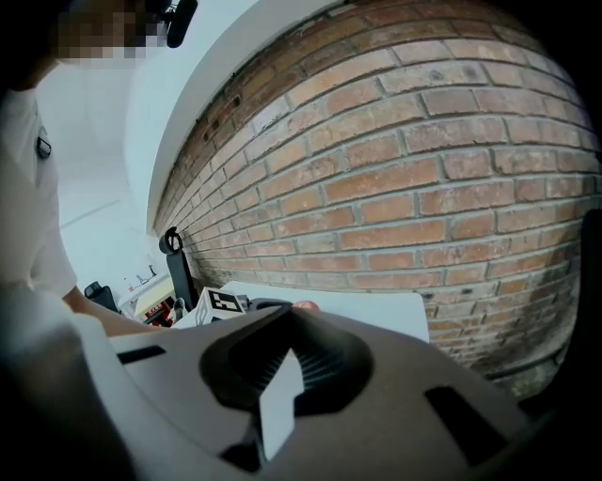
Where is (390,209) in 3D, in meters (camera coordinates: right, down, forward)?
(0.176, -0.058, 0.246)

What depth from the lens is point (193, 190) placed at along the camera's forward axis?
1.810ft

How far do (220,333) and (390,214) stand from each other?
12.07 inches

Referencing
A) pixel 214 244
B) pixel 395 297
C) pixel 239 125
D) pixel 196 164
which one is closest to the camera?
pixel 395 297

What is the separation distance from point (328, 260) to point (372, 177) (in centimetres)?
22.3

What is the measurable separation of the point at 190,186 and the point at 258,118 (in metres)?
0.49

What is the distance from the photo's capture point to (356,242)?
0.31 metres

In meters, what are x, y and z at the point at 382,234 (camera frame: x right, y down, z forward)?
(0.172, -0.010, 0.274)

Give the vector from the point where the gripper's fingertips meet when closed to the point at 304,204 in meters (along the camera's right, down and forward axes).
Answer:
(0.017, -0.136, 0.227)

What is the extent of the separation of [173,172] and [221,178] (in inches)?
19.11

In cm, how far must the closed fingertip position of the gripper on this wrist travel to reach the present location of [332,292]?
32.2

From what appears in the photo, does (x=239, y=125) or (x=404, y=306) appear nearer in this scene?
(x=404, y=306)

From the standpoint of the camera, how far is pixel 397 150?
0.20 meters

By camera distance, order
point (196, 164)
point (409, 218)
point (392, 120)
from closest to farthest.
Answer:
1. point (392, 120)
2. point (409, 218)
3. point (196, 164)

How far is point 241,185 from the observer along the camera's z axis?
1.323 ft

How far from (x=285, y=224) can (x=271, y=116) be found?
277mm

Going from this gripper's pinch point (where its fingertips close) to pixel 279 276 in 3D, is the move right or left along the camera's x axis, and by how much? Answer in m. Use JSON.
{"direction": "left", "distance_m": 0.064}

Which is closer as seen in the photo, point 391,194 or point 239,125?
point 391,194

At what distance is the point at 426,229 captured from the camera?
0.734 feet

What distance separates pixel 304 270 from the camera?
41.9 cm

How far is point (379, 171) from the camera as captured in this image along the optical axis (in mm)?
230

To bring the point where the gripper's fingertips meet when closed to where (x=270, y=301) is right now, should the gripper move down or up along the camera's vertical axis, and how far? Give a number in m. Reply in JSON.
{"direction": "down", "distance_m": 0.090}

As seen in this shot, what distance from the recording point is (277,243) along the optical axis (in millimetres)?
431

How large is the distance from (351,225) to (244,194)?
0.33 meters

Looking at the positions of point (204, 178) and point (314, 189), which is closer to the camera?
point (314, 189)

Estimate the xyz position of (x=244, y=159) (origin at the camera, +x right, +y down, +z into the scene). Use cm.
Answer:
(-15.9, -22.8, 36.0)

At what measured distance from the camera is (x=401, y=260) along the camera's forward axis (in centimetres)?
27.2
